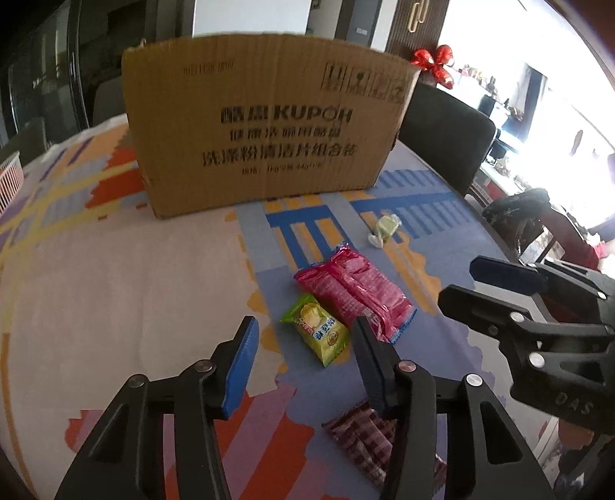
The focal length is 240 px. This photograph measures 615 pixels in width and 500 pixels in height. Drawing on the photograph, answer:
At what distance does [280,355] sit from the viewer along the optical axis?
135 mm

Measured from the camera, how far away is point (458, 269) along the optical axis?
0.202 metres

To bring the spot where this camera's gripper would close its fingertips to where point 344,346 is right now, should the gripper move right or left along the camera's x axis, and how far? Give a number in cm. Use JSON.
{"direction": "right", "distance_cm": 2.5}

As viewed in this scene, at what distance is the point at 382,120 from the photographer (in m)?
0.175

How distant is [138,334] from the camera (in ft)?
0.407

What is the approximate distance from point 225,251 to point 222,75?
12.8 centimetres

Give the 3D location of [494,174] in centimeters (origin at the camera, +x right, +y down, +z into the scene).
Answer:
(163.2, -75.2, 143.1)

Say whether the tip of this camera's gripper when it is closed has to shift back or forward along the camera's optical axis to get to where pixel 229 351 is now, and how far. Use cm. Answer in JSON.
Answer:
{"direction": "back", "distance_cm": 4.6}

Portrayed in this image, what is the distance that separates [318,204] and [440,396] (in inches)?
7.61

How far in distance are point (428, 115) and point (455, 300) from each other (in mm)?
723

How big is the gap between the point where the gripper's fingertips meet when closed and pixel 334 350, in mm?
27

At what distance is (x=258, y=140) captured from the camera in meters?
0.159

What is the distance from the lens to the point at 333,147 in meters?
0.186

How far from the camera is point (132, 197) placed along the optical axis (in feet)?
0.649

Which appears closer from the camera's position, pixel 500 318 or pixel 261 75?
pixel 500 318

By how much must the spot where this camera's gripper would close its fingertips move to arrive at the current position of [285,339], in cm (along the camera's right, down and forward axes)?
(-1.1, 1.4, 1.1)

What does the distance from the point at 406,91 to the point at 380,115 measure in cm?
3.6

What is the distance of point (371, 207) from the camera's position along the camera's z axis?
0.234 meters

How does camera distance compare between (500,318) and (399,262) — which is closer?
(500,318)

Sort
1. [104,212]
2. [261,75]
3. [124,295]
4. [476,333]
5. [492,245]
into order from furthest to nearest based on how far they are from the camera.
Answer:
1. [492,245]
2. [104,212]
3. [476,333]
4. [124,295]
5. [261,75]

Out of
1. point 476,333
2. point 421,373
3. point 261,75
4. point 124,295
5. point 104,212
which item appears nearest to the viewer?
point 421,373

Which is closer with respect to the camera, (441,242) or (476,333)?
(476,333)

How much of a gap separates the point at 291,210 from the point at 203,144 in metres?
0.099

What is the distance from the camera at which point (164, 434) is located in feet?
0.300

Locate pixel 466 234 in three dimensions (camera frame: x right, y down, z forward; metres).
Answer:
(0.198, -0.033, 0.239)

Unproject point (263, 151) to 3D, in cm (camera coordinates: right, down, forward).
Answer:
(-3.2, -8.6, 16.8)

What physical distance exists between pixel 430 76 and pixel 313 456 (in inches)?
114.02
